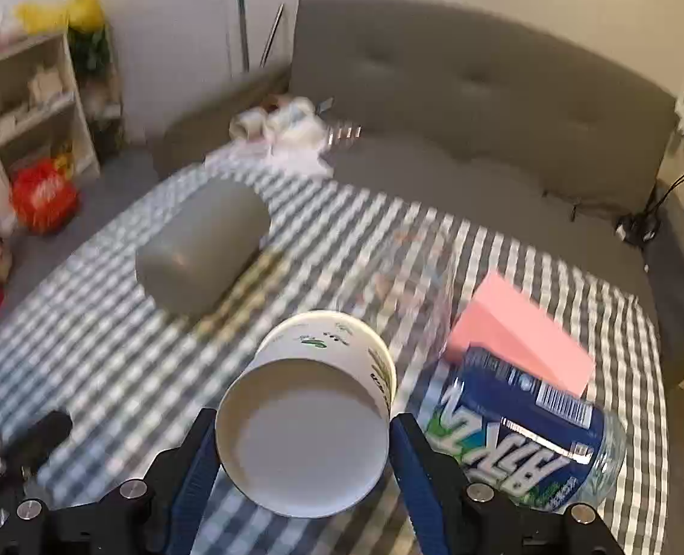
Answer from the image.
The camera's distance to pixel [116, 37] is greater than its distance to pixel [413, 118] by 33.0 cm.
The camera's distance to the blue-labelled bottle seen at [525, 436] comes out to 14.9 cm.
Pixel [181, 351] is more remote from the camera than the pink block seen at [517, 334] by 3.7 cm.
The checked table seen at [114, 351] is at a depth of 23.4 cm.
